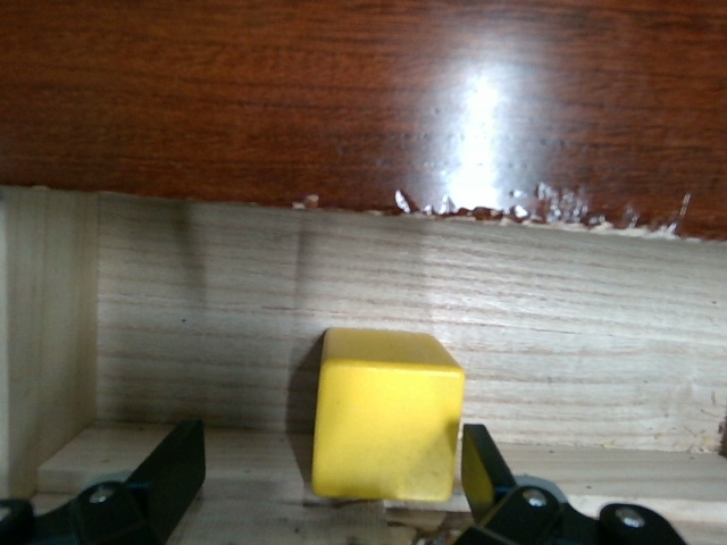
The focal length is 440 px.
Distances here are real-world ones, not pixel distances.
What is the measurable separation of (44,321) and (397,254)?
0.444ft

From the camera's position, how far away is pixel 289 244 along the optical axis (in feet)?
0.619

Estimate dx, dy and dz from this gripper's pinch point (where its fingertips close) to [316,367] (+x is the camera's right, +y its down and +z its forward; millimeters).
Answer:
(-11, -19, 31)

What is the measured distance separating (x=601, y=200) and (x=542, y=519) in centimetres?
7.7

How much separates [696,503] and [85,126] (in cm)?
24.6

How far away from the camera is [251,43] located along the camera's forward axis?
0.101 metres

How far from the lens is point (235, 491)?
160mm

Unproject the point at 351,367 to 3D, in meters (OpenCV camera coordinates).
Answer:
(-0.005, 0.031, 0.148)

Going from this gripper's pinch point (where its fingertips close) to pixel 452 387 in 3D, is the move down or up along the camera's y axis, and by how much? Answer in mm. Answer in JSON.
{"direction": "up", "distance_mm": 21}

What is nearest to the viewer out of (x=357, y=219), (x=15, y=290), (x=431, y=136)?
(x=431, y=136)

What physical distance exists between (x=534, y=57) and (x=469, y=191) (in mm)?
36

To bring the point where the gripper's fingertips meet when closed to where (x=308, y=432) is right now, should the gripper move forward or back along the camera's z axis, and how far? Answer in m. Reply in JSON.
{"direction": "forward", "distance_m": 0.033}

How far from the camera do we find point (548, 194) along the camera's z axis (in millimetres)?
108

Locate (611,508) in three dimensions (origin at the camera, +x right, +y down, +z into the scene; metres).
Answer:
(0.056, 0.053, 0.099)

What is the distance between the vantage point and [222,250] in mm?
187

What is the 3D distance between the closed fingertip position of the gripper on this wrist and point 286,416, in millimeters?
41

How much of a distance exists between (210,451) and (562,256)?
172mm

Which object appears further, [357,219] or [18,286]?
[357,219]

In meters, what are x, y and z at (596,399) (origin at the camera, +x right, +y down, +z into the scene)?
(0.109, 0.059, 0.205)

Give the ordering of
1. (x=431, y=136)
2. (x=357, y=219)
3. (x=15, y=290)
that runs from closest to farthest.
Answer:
(x=431, y=136), (x=15, y=290), (x=357, y=219)

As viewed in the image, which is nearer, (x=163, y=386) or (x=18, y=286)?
(x=18, y=286)

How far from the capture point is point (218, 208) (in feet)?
0.605

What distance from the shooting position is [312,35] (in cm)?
10.2

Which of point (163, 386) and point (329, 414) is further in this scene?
point (163, 386)

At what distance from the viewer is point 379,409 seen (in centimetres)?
15.0

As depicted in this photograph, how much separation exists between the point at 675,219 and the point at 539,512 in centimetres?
8.0

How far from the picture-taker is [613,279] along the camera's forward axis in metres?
0.200
